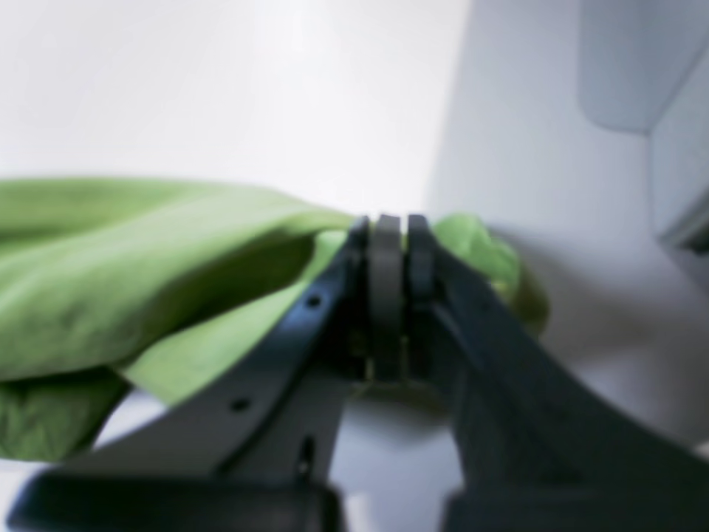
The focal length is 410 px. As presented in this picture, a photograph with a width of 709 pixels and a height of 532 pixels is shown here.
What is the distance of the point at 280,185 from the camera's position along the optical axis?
12.94 inches

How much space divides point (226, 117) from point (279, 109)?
0.046 metres

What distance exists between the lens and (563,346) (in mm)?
253

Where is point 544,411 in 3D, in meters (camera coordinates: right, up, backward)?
(0.027, -0.020, -0.054)

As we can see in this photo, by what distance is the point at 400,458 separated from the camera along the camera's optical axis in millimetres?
239

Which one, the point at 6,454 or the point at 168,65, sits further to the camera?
the point at 168,65

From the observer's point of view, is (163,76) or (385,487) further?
(163,76)

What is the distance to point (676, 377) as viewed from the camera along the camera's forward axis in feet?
0.777

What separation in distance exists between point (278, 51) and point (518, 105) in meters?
0.230

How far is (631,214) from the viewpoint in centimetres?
28.4

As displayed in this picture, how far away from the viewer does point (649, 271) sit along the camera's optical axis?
10.46 inches

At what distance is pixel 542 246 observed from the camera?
282 mm

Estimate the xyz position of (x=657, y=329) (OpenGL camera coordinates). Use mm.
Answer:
(203, -42, -250)

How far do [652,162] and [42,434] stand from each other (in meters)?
0.451

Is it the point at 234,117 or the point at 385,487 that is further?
the point at 234,117

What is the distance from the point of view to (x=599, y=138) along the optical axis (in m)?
0.314

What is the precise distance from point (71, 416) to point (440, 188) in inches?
10.93
